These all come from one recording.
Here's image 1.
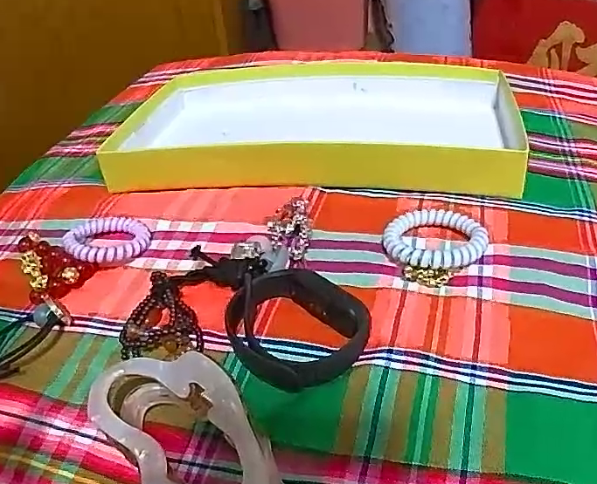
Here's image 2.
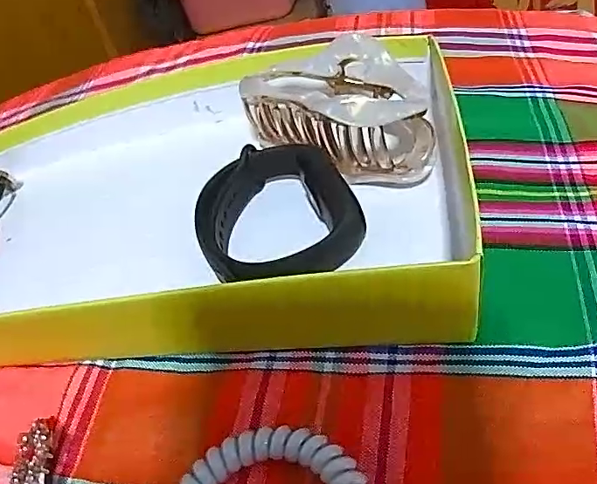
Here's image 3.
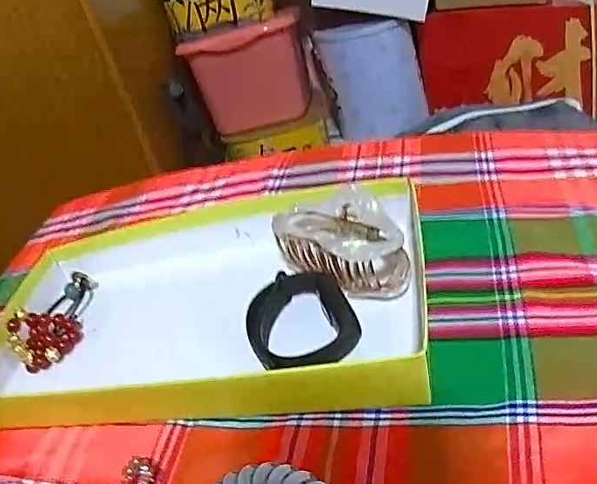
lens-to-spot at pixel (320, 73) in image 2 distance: 0.216m
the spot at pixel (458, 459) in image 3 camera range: 0.200m
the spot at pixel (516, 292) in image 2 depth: 0.159m
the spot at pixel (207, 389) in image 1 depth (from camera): 0.179m
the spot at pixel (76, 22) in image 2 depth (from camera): 0.650m
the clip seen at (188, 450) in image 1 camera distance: 0.197m
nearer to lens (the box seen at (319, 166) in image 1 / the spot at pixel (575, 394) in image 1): the spot at pixel (575, 394) in image 1
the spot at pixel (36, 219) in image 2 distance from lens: 0.257m
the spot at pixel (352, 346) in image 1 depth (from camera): 0.219m
